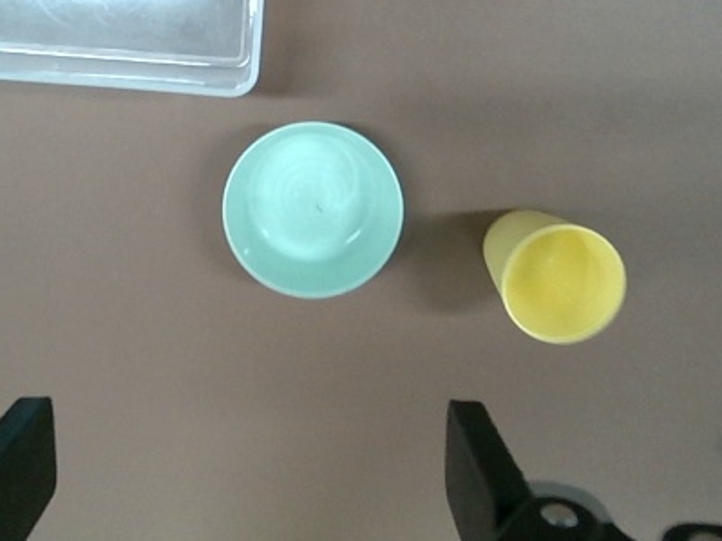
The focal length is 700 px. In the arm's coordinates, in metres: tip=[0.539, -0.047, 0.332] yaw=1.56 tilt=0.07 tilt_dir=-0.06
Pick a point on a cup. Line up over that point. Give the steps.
Cup: pixel (560, 275)
Where the gripper would land: (281, 189)
Error right in the picture: about 0.198 m
Error up in the picture: about -0.063 m
Picture right, in the arm's axes = (cos(yaw), sin(yaw)) = (cos(1.56), sin(1.56)) = (0.011, 1.000)
Picture up, in the arm's axes = (-sin(yaw), cos(yaw)) = (-1.000, 0.011)
Move = error right * picture right + error up * picture up = 0.198 * (0.011, 1.000) + (-0.063) * (-1.000, 0.011) = (0.065, 0.197) m
Target = tip + move = (0.539, -0.047) + (0.065, 0.197) = (0.604, 0.150) m
Distance to move = sqrt(0.065^2 + 0.197^2) = 0.207 m
Lined up before the move (within 0.02 m)? 0.207 >= 0.02, so no
